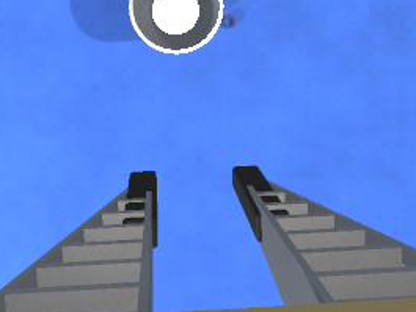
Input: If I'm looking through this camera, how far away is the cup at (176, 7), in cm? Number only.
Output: 47.4
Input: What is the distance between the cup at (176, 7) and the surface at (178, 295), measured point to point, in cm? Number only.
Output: 31.4
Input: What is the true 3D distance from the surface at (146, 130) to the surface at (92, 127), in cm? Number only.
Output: 5.9
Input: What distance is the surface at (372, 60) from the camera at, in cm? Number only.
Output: 50.8
